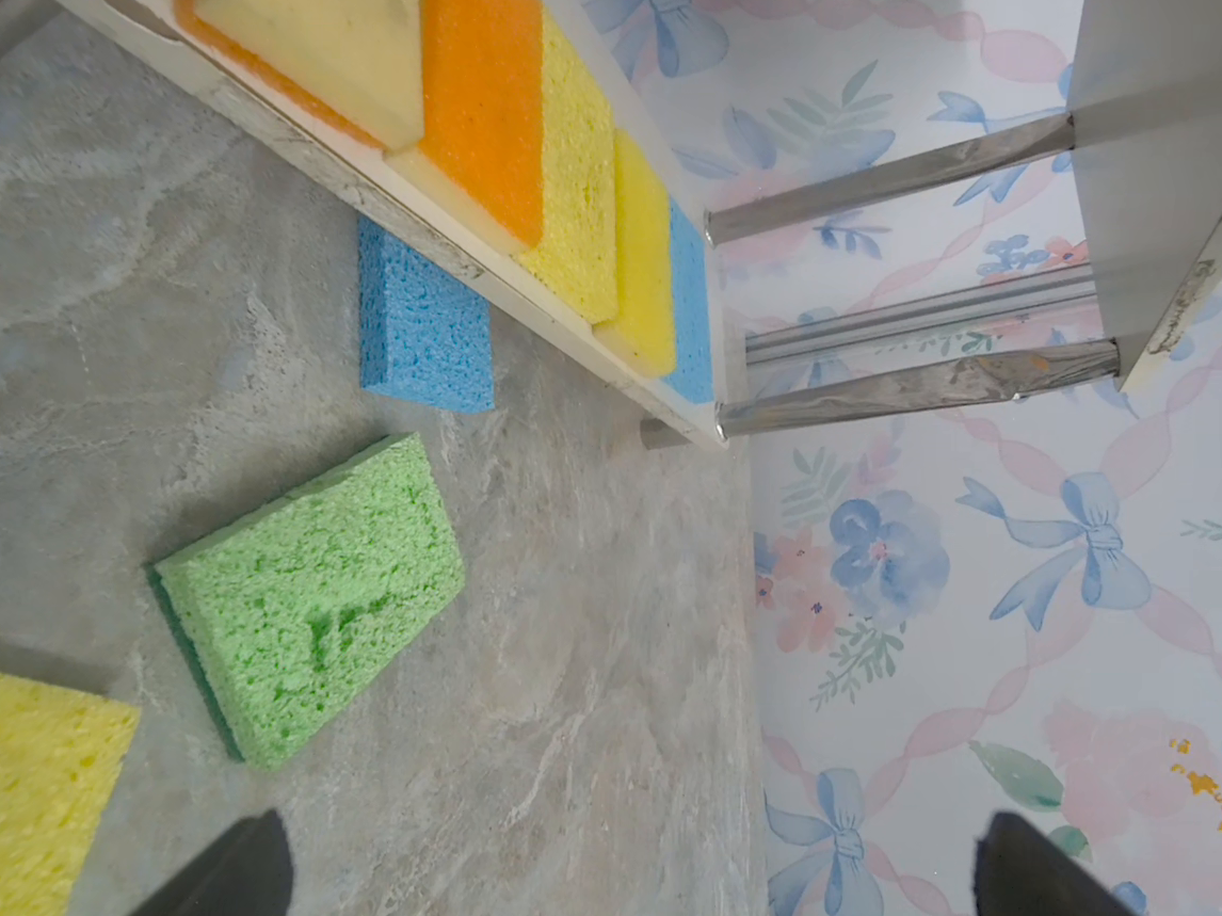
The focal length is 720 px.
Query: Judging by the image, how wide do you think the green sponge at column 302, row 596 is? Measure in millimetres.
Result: 72 millimetres, roughly.
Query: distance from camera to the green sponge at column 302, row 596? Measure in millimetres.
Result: Its depth is about 250 millimetres.
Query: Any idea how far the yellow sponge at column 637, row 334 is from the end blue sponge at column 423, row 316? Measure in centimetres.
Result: Close to 11.3 centimetres.
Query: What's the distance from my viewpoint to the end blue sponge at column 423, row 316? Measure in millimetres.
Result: The depth is 332 millimetres.
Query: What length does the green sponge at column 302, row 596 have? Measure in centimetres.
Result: Around 11.4 centimetres long.
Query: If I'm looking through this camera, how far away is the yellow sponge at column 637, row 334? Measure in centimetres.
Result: 38.5 centimetres from the camera.
